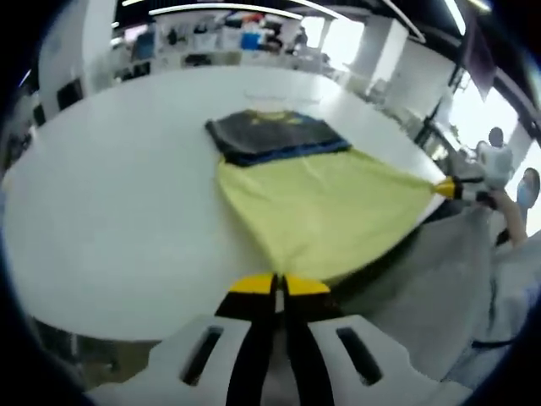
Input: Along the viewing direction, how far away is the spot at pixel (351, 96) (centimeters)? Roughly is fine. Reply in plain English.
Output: Seen from the camera, the spot at pixel (351, 96) lies at a depth of 87 cm.
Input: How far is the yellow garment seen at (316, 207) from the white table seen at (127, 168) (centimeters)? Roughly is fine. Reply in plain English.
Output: Taking depth into account, the yellow garment seen at (316, 207) and the white table seen at (127, 168) are 35 cm apart.
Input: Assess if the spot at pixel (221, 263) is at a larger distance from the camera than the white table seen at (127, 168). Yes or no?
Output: no
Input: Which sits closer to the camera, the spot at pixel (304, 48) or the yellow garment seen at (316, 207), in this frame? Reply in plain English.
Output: Between the spot at pixel (304, 48) and the yellow garment seen at (316, 207), the one closer to the camera is the yellow garment seen at (316, 207).
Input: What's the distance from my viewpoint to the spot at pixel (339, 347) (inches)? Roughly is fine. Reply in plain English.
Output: The spot at pixel (339, 347) has a depth from the camera of 2 in.
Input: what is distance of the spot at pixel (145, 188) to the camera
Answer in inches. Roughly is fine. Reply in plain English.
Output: The spot at pixel (145, 188) has a depth from the camera of 9 in.
